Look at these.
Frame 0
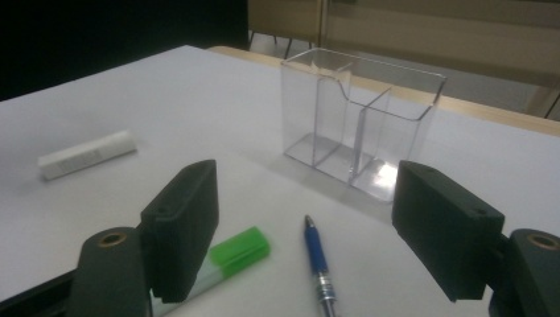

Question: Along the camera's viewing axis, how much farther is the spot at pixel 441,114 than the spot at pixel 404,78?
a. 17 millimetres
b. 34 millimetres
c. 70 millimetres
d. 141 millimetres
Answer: d.

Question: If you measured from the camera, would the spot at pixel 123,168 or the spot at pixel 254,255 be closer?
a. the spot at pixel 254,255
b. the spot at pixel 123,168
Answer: a.

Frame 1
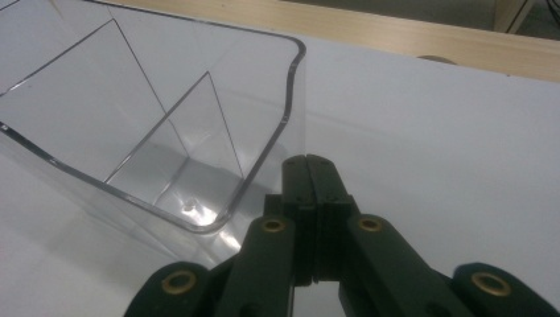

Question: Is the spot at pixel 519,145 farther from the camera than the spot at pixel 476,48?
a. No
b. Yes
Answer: a.

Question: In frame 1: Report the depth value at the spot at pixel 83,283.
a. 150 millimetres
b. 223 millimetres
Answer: a.

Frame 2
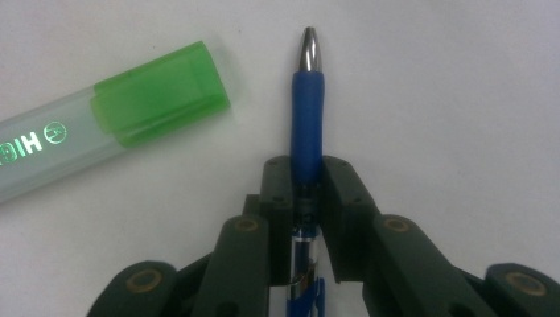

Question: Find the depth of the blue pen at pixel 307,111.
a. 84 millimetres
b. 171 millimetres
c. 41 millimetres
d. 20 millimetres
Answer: a.

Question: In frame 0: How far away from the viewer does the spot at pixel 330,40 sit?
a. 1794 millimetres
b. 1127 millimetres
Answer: a.

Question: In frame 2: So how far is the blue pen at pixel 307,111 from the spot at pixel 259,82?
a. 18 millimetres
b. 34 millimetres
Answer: b.

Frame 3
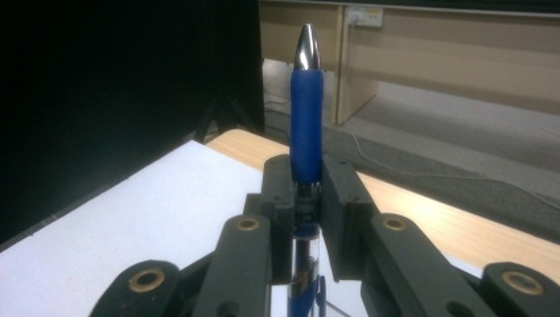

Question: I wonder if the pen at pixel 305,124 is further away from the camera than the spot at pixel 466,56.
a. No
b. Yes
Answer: a.

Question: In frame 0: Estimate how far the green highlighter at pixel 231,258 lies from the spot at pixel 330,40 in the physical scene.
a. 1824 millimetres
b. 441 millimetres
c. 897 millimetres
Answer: a.

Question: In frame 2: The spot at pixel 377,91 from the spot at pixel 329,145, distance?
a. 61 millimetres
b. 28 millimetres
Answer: b.

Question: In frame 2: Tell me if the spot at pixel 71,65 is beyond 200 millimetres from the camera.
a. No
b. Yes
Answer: a.

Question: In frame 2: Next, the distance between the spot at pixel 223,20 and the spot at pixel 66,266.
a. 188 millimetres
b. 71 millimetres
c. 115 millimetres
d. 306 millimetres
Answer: c.

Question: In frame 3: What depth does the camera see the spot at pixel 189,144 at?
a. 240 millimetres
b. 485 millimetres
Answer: b.

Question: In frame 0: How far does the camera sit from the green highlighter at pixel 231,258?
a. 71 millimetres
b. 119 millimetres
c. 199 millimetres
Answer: c.

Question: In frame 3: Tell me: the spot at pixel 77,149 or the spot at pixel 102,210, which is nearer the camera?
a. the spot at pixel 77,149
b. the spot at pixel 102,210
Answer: b.

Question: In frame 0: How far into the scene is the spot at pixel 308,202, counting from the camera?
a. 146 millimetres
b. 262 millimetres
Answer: b.

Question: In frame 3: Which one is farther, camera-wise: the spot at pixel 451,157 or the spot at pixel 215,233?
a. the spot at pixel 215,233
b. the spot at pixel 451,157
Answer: b.

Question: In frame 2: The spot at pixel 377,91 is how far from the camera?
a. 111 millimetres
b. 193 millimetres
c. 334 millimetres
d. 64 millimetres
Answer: a.

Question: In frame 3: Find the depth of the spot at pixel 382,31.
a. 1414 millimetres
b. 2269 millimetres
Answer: a.

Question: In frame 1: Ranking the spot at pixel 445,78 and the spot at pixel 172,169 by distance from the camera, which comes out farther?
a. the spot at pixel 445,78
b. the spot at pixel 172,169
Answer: a.

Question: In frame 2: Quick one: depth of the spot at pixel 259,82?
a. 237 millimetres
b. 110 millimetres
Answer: b.

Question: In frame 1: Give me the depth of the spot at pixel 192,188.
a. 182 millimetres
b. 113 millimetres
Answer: a.

